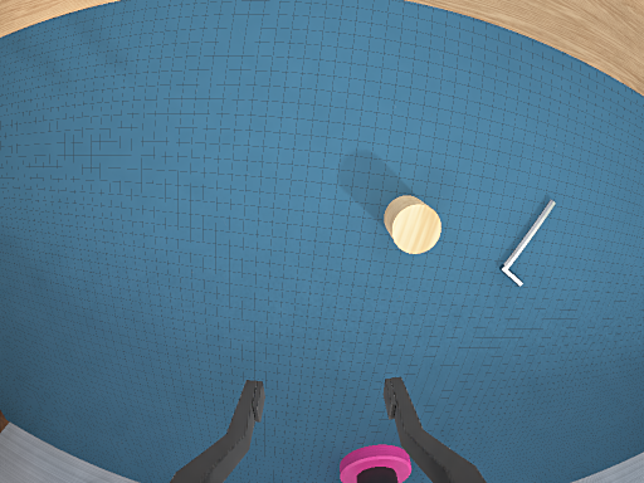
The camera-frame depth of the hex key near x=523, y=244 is 25 centimeters.
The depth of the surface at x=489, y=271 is 27 centimeters.
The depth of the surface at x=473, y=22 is 20 centimeters.
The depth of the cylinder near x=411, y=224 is 22 centimeters.
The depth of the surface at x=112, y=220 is 26 centimeters.
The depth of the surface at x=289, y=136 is 23 centimeters.
